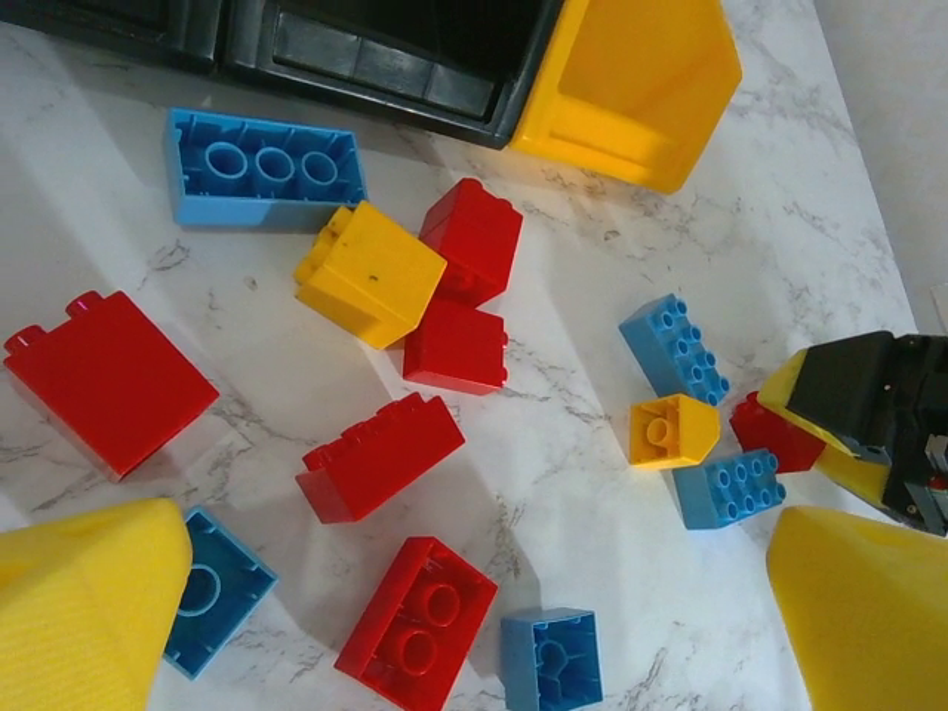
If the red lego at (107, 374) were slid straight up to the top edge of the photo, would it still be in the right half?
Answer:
No.
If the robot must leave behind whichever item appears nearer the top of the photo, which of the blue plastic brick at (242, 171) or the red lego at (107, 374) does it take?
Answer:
The red lego.
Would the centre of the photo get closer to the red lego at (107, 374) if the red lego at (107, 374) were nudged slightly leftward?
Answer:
No.
